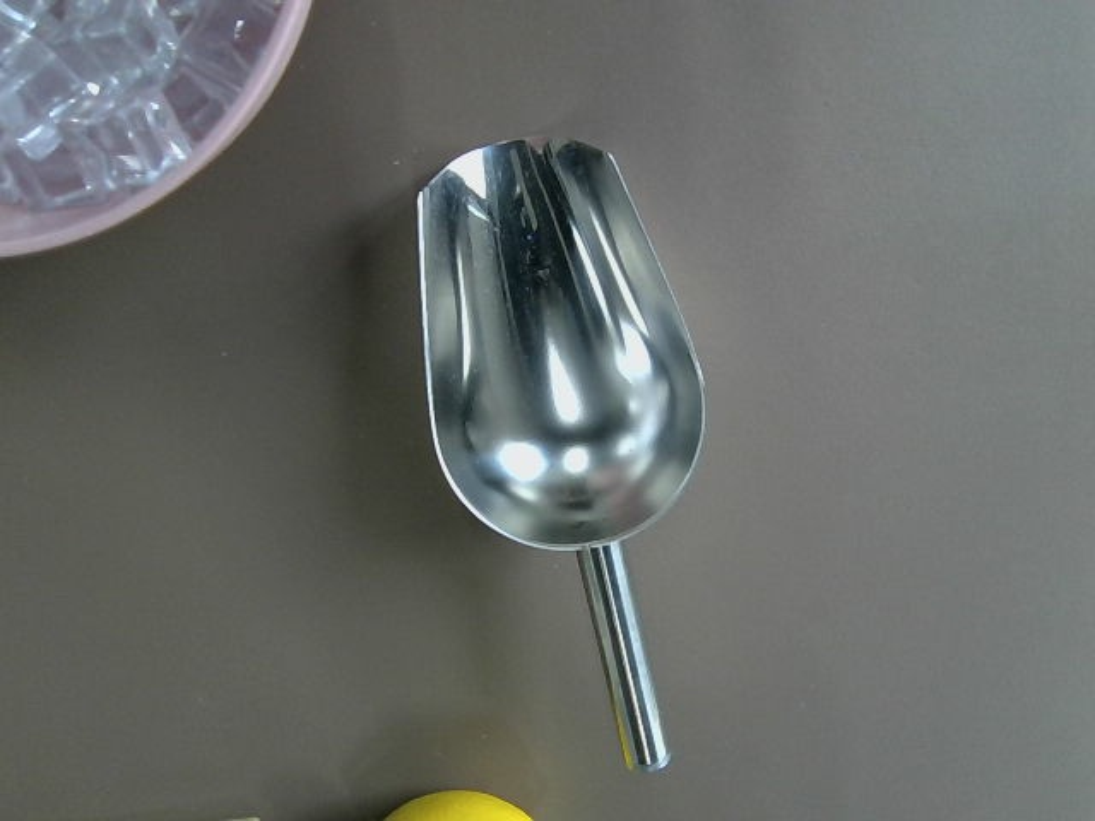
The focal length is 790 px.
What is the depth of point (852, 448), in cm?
33.3
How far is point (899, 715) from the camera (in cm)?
37.4
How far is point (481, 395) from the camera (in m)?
0.287
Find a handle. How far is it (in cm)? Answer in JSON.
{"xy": [603, 563], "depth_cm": 28.9}
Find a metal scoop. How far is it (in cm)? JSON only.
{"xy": [565, 383], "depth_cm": 29.5}
